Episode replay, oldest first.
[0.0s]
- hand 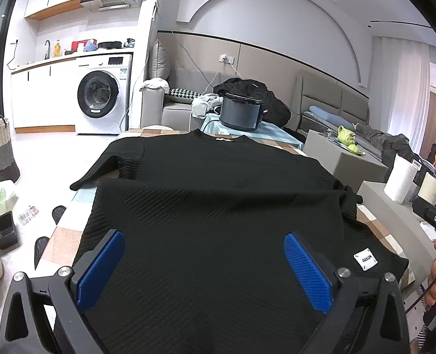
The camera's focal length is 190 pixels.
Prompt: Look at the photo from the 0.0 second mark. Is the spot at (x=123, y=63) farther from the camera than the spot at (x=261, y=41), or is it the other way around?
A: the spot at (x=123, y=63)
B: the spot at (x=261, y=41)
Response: B

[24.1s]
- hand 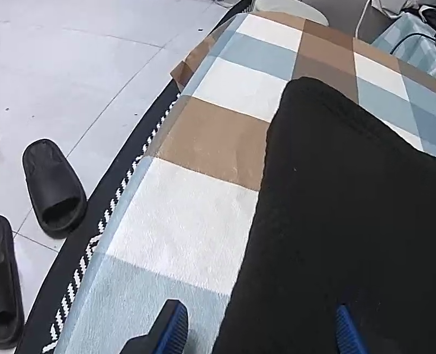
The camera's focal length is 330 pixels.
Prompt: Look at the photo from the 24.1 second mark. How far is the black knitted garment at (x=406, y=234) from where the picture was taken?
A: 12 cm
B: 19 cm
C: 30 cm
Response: B

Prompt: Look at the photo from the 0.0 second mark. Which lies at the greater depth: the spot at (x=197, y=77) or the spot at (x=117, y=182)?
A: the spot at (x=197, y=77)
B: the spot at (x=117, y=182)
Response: A

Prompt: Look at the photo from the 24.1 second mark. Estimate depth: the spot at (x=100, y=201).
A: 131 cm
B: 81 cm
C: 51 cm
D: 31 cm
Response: B

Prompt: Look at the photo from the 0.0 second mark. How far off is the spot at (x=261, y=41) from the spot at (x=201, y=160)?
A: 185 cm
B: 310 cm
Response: B

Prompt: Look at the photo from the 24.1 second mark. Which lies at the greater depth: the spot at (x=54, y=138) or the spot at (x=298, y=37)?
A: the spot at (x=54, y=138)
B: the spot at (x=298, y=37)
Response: A

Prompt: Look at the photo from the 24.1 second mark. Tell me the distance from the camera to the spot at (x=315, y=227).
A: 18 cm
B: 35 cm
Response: A

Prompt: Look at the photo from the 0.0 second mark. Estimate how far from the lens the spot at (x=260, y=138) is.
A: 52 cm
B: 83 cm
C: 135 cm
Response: C

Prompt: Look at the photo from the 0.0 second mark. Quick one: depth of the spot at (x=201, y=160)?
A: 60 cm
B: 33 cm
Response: A

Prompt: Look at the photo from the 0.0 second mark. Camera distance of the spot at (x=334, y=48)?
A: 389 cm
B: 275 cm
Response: B

